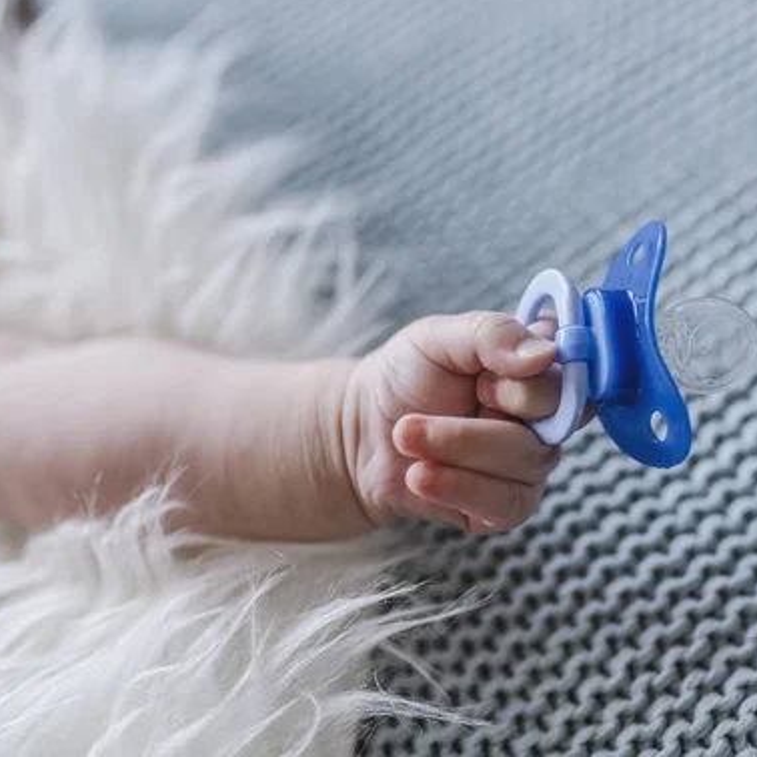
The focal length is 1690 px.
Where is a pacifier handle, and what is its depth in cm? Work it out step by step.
Position in the image: (567, 367)
Edge pixels: (551, 271), (567, 437)
Size in pixels = sqrt((567 - 551)^2 + (437 - 271)^2) = 167 px
True size: about 3.0 cm
Distance from the camera = focal length * true size / size in pixels = 1690 * 3.0 / 167 = 30.4 cm
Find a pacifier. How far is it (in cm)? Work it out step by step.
Position in the image: (637, 353)
Edge pixels: (541, 273), (691, 425)
Size in pixels = sqrt((691 - 541)^2 + (425 - 273)^2) = 214 px
True size: about 3.7 cm
Distance from the camera = focal length * true size / size in pixels = 1690 * 3.7 / 214 = 29.2 cm
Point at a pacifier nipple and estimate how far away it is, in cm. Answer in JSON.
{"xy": [707, 343], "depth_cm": 29.7}
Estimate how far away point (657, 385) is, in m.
0.284
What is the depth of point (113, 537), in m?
0.345
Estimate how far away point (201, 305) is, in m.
0.382
